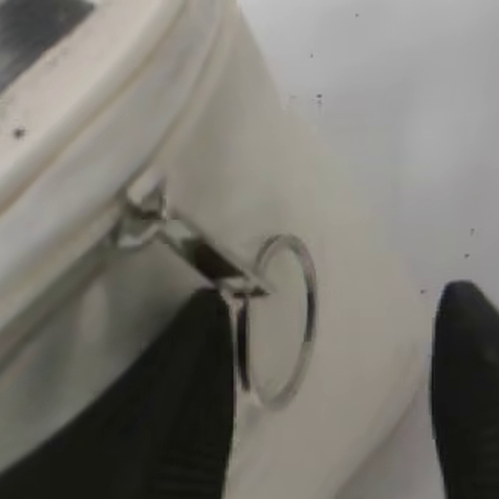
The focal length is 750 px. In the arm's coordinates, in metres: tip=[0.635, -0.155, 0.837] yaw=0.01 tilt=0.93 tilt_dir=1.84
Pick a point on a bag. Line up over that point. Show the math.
Bag: at (9, 296)
Where the gripper would land: (424, 421)
Offset right in the picture ~ -0.027 m
Offset up in the picture ~ -0.002 m
Picture right, in the arm's axes = (cos(yaw), sin(yaw)) = (cos(0.01), sin(0.01)) = (1.000, 0.010)
Picture up, in the arm's axes = (-sin(yaw), cos(yaw)) = (-0.010, 1.000)
Move = offset right * picture right + offset up * picture up = -0.027 * (1.000, 0.010) + (-0.002) * (-0.010, 1.000) = (-0.027, -0.002) m
Target = tip + move = (0.635, -0.155) + (-0.027, -0.002) = (0.608, -0.157) m
Length of the move = sqrt((-0.027)**2 + (-0.002)**2) = 0.027 m
Lined up before moving (within 0.02 m)? 0.027 >= 0.02, so no
